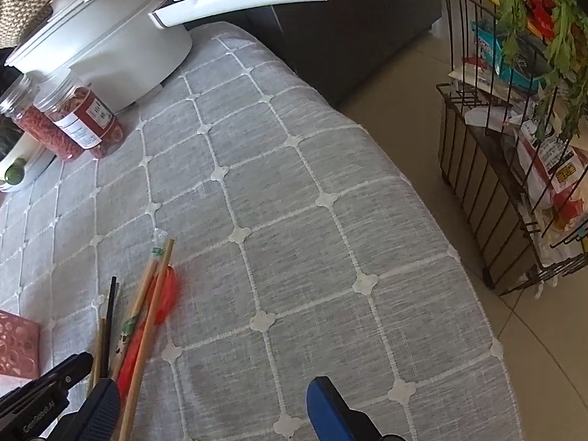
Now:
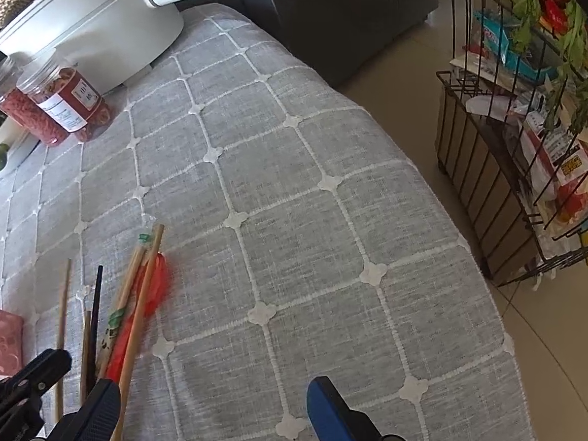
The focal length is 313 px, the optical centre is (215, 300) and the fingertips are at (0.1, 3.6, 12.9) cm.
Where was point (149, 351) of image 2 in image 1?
[159, 355]
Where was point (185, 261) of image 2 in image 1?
[193, 273]
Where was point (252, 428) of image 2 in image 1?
[252, 427]
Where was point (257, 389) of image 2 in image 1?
[257, 391]
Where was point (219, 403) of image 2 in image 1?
[222, 404]
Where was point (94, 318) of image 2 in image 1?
[108, 325]
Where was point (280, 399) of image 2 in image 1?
[278, 400]
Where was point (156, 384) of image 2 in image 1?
[165, 386]
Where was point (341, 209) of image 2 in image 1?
[336, 224]
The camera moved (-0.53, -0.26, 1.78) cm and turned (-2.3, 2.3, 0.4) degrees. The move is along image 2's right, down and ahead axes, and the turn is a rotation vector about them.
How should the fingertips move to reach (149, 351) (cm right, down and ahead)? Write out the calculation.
Same point in image 1: (159, 355)
Lens distortion: small
Corrected for the turn = (159, 355) rotated by (2.3, -2.3, -0.4) degrees = (147, 343)
Shift in y = 343 − 351 = -8 px, too small to triangulate
Depth ≈ 21.3 cm
Right of the camera = (x − centre x) × depth / focal length = (149 − 215) × 21.3 / 313 = -4.5 cm
Down from the camera = (y − centre y) × depth / focal length = (351 − 300) × 21.3 / 313 = 3.5 cm
Offset = (right, down, depth) − fingertips = (-4.5, 3.5, 21.3) − (0.1, 3.6, 12.9) = (-4.6, -0.1, 8.4) cm
Would closing now pinch that exact spot? no
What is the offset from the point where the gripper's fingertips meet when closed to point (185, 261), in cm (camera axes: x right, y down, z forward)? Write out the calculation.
Same point in image 1: (193, 273)
Lens distortion: small
Corrected for the turn = (193, 273) rotated by (2.3, -2.3, -0.4) degrees = (180, 260)
Shift in x = 180 − 185 = -5 px, too small to triangulate
Depth ≈ 22.1 cm
Right of the camera = (x − centre x) × depth / focal length = (185 − 215) × 22.1 / 313 = -2.1 cm
Down from the camera = (y − centre y) × depth / focal length = (261 − 300) × 22.1 / 313 = -2.8 cm
Offset = (right, down, depth) − fingertips = (-2.1, -2.8, 22.1) − (0.1, 3.6, 12.9) = (-2.2, -6.4, 9.2) cm
Would closing now pinch that exact spot? no
